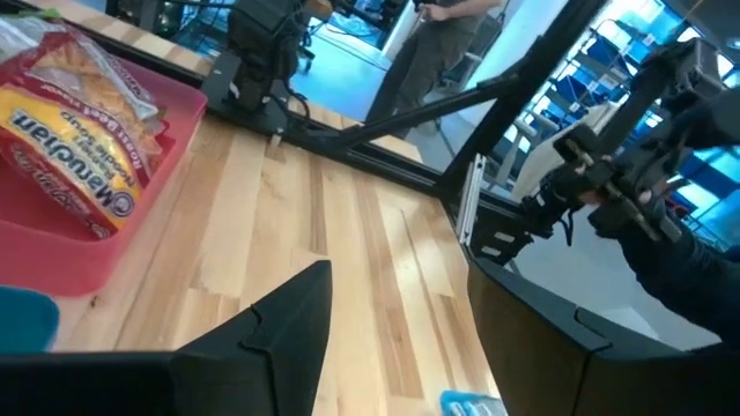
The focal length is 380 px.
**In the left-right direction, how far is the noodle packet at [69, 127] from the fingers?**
Left: 230mm

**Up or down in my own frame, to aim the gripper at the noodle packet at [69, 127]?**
Up

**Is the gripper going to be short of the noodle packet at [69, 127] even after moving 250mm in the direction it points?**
No

